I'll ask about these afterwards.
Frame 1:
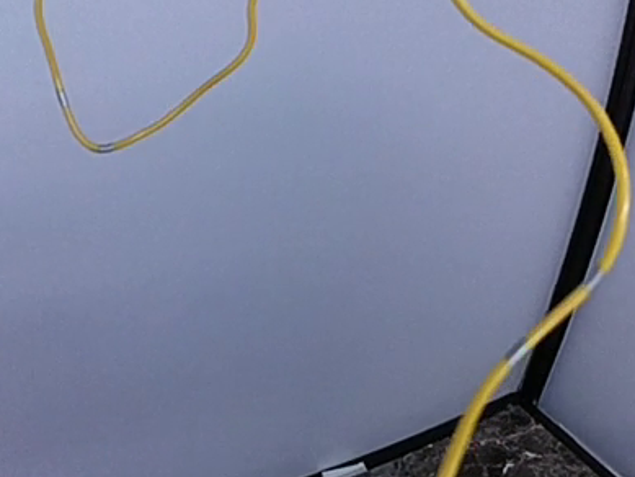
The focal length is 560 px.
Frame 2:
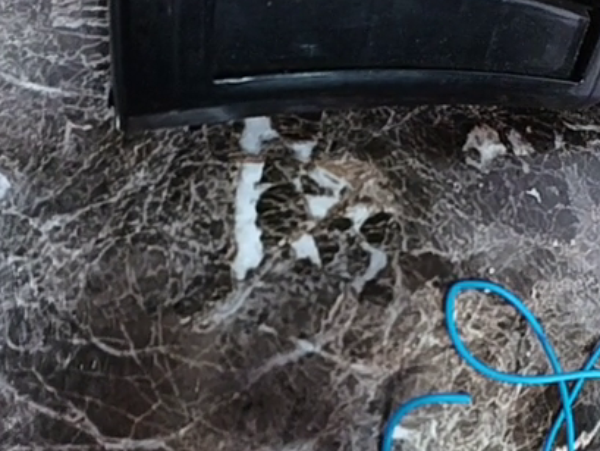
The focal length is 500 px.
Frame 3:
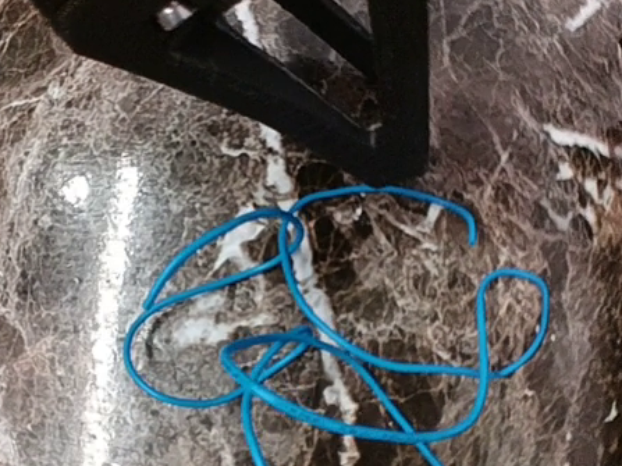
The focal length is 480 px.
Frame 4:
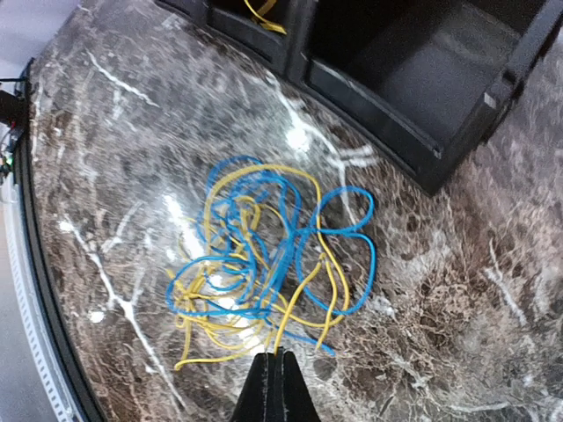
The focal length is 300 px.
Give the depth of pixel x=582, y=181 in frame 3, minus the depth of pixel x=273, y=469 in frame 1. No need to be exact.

-21 inches

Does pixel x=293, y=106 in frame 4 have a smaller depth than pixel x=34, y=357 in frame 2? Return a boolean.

false

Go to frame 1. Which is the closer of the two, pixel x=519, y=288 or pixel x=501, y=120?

pixel x=501, y=120

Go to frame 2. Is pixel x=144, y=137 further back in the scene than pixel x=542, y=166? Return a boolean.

false

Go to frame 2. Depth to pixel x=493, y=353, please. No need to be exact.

5 inches

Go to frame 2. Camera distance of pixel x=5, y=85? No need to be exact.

4 inches

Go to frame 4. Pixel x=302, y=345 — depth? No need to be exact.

7 inches

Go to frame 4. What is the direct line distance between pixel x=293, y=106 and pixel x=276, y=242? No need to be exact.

4 inches

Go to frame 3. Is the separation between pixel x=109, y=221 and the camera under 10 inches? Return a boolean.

true

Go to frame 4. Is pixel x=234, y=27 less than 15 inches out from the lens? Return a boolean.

true

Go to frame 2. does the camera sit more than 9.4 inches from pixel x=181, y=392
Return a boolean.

false

